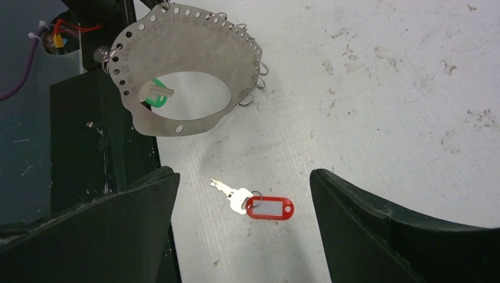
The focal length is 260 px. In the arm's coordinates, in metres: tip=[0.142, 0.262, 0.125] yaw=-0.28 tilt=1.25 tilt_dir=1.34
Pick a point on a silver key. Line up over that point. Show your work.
Silver key: pixel (236, 196)
Going straight down, the gripper lands at: (262, 202)
Offset right in the image ~ -0.028 m
Offset up in the image ~ 0.008 m
Image right, in the arm's axes = (cos(yaw), sin(yaw)) = (cos(-0.28), sin(-0.28)) = (0.961, -0.276)
Image up, in the arm's axes = (-sin(yaw), cos(yaw)) = (0.276, 0.961)
Move = offset right * image right + offset up * image up = -0.028 * (0.961, -0.276) + 0.008 * (0.276, 0.961) = (-0.025, 0.015) m
Goal = tip + move = (0.142, 0.262) + (-0.025, 0.015) = (0.117, 0.277) m
Length of the move = sqrt((-0.025)**2 + 0.015**2) = 0.029 m
Lined up before moving (within 0.02 m)? 0.029 >= 0.02, so no
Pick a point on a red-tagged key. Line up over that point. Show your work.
Red-tagged key: pixel (273, 209)
Going straight down, the gripper lands at: (262, 202)
Offset right in the image ~ 0.010 m
Offset up in the image ~ -0.007 m
Image right, in the arm's axes = (cos(yaw), sin(yaw)) = (cos(-0.28), sin(-0.28)) = (0.961, -0.276)
Image up, in the arm's axes = (-sin(yaw), cos(yaw)) = (0.276, 0.961)
Move = offset right * image right + offset up * image up = 0.010 * (0.961, -0.276) + (-0.007) * (0.276, 0.961) = (0.008, -0.009) m
Goal = tip + move = (0.142, 0.262) + (0.008, -0.009) = (0.150, 0.253) m
Length of the move = sqrt(0.008**2 + (-0.009)**2) = 0.012 m
Lined up before moving (within 0.02 m)? 0.012 < 0.02, so yes
